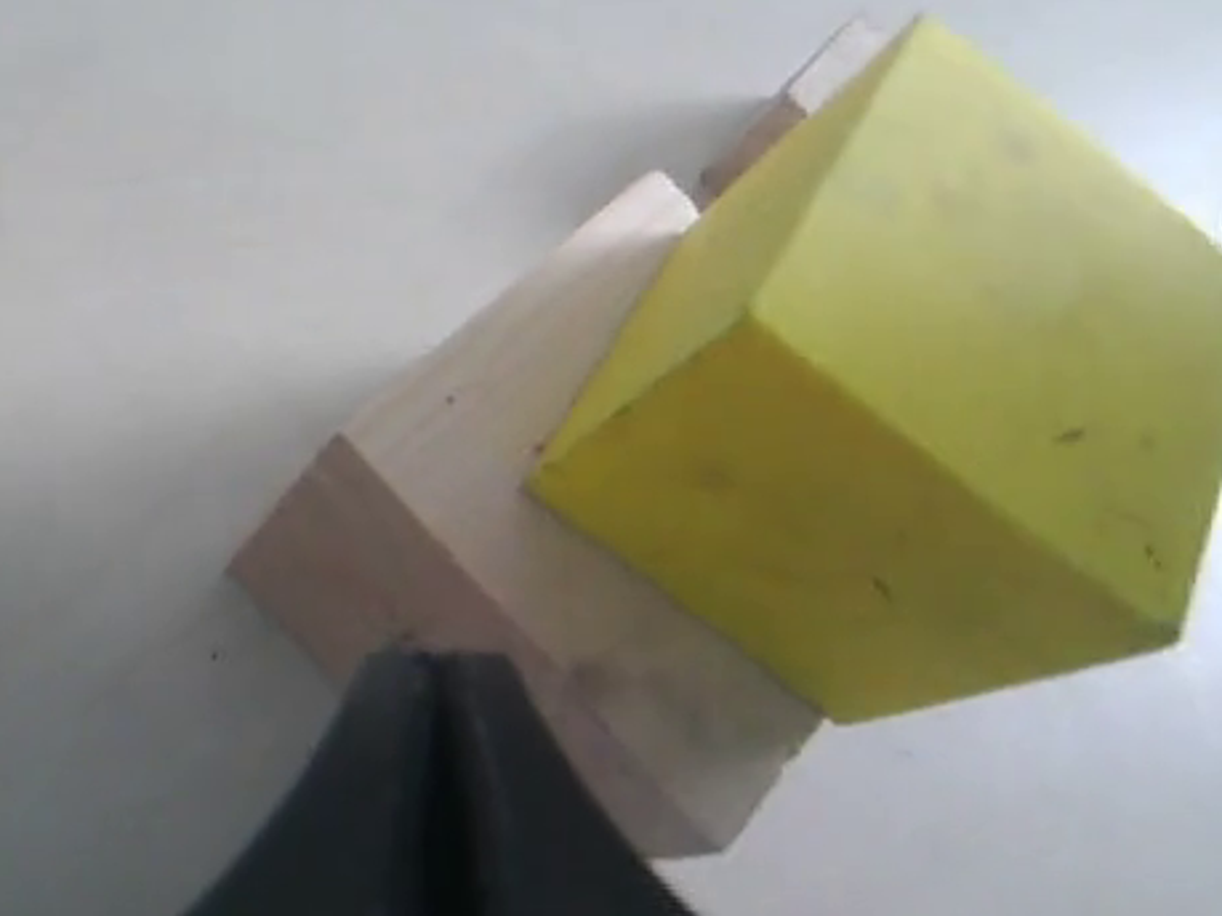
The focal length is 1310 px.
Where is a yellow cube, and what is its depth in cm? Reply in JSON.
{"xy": [909, 419], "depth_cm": 14.0}
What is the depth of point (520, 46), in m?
0.328
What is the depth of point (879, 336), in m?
0.144
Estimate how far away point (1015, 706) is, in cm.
30.7
